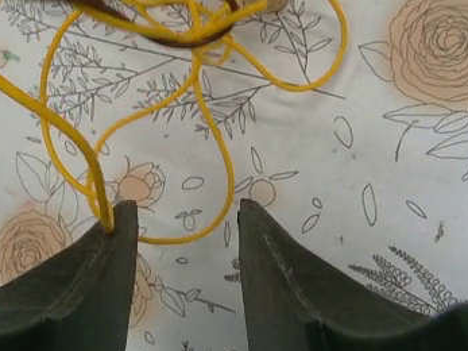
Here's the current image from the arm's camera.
Would panning the wrist camera slightly left bring the flowery cloth at (451, 170) nearer the image centre?
no

Imagine wiping the image blank with a sideways stroke beginning at the right border. Does the flowery cloth at (451, 170) vanish ahead of the centre point?
yes

